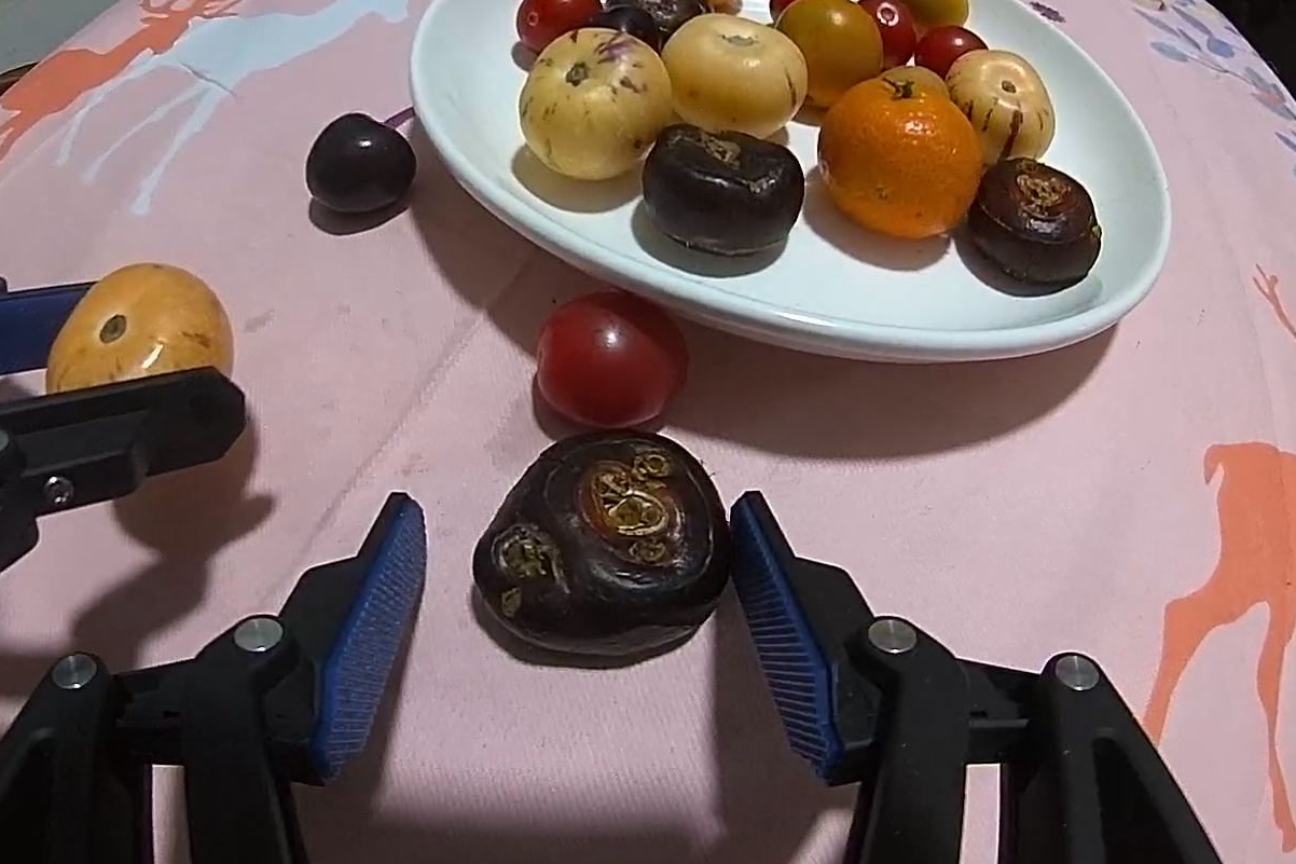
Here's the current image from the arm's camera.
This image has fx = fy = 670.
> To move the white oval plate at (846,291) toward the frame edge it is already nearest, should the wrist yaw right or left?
left
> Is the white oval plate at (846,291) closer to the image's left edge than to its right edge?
no
